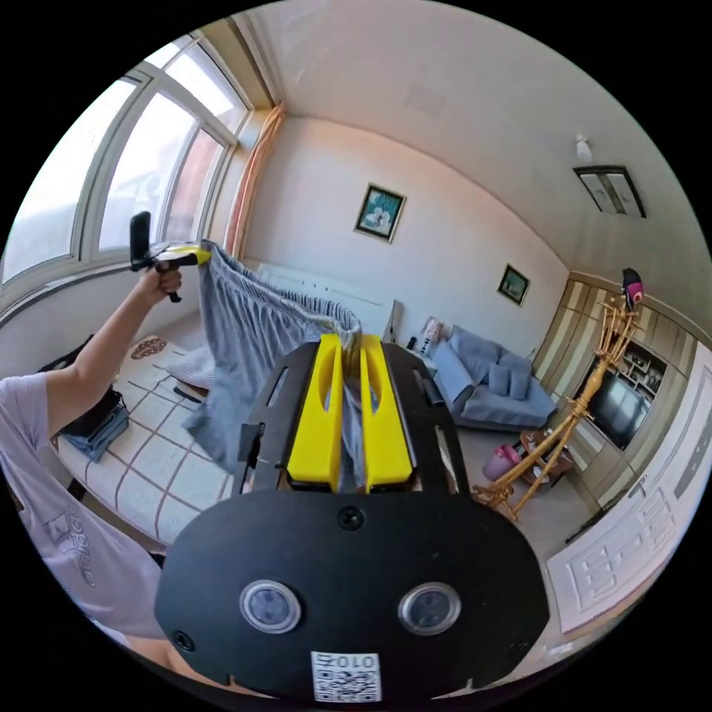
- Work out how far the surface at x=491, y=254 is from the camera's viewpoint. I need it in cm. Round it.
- 206 centimetres
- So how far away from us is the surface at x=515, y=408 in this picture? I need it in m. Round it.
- 2.02 metres
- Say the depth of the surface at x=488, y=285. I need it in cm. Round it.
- 222 centimetres
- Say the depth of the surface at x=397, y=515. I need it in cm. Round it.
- 4 centimetres
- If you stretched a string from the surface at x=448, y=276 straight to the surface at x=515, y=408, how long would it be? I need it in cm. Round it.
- 175 centimetres
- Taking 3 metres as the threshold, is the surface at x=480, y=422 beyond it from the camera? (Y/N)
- N
